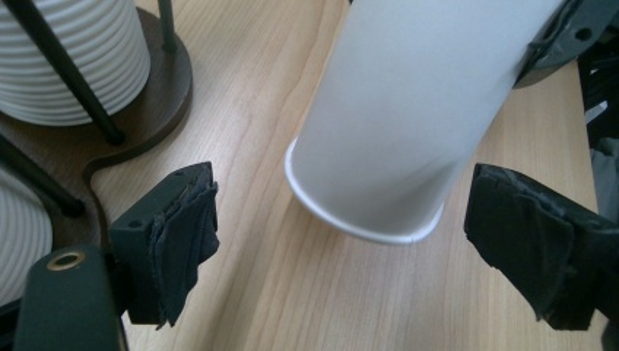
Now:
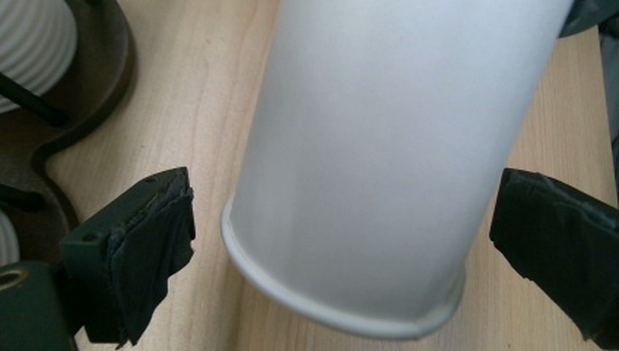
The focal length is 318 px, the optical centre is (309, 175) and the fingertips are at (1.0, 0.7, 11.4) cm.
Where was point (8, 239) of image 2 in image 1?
[45, 237]
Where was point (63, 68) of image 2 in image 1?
[131, 97]
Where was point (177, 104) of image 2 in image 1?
[218, 145]
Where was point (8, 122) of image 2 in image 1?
[74, 134]
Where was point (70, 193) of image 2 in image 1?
[106, 207]
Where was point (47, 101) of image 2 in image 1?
[113, 121]
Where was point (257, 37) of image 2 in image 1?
[298, 100]
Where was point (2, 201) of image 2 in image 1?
[52, 199]
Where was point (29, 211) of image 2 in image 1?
[69, 216]
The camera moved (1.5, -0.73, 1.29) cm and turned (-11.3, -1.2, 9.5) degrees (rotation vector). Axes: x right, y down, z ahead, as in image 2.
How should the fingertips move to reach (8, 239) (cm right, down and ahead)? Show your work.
Match in image 1: (45, 237)
Lens distortion: small
Corrected for the turn = (45, 237) rotated by (11.3, 1.2, -9.5) degrees = (72, 213)
Parallax in x = 72 - 8 = 64 px
Pixels from centre = 72 - 309 = -237 px
Depth = (focal length * move right - pixels from centre * move ahead) / parallax = (318 * 1.5 - (-237) * 1.29) / 64 = (477 - (-305.73)) / 64 = 782.73 / 64 = 12.2 cm
Right of the camera ≈ -11.7 cm
Down from the camera ≈ 2.4 cm
Offset = (right, down, depth) - fingertips = (-11.7, 2.4, 12.2) - (1.0, 0.7, 11.4) = (-12.7, 1.7, 0.8) cm
Between the fingers? no
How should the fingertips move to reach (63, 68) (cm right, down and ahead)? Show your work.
Match in image 1: (131, 97)
Lens distortion: small
Corrected for the turn = (131, 97) rotated by (11.3, 1.2, -9.5) degrees = (113, 61)
Parallax in x = 113 - 63 = 50 px
Pixels from centre = 113 - 309 = -196 px
Depth = (focal length * move right - pixels from centre * move ahead) / parallax = (318 * 1.5 - (-196) * 1.29) / 50 = (477 - (-252.84)) / 50 = 729.84 / 50 = 14.6 cm
Right of the camera = (x - centre x) * depth / focal length = (63 - 309) * 14.6 / 318 = -11.3 cm
Down from the camera = (y - centre y) * depth / focal length = (68 - 175) * 14.6 / 318 = -4.9 cm
Offset = (right, down, depth) - fingertips = (-11.3, -4.9, 14.6) - (1.0, 0.7, 11.4) = (-12.3, -5.6, 3.2) cm
Between the fingers? no
